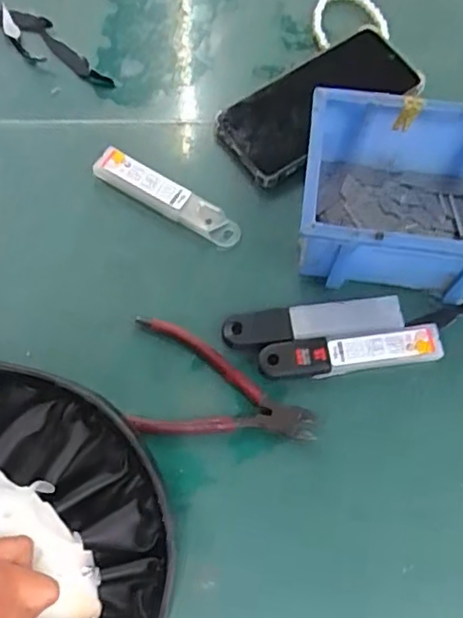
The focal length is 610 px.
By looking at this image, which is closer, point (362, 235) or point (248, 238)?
point (362, 235)

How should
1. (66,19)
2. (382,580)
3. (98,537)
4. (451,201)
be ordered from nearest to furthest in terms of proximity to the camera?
(98,537)
(382,580)
(451,201)
(66,19)

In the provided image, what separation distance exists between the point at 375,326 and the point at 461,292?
0.227 feet

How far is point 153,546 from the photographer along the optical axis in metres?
0.337

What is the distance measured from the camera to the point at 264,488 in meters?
0.410

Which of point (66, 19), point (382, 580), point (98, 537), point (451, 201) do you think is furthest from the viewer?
point (66, 19)

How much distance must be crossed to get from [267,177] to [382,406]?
7.85 inches

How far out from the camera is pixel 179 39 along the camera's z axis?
21.90 inches

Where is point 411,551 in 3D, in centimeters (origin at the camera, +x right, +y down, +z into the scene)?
(11.8, 16.0, 39.5)

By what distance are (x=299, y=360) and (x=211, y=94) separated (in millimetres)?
245

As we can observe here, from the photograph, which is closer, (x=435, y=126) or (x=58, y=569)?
(x=58, y=569)

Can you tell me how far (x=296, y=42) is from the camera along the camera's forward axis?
560 millimetres

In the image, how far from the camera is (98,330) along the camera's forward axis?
444 mm

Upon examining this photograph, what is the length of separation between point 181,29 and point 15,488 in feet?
1.365

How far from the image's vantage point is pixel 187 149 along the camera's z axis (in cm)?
51.0

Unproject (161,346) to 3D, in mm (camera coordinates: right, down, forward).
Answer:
(-51, 28, 439)

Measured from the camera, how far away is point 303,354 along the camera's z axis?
43.4 centimetres

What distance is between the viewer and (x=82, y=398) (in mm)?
369

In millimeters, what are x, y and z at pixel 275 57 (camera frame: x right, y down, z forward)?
(37, -214, 547)

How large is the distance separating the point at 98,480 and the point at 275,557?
5.21 inches

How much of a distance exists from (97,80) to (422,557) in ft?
1.480

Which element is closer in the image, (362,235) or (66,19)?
(362,235)

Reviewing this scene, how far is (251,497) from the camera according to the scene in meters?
0.408
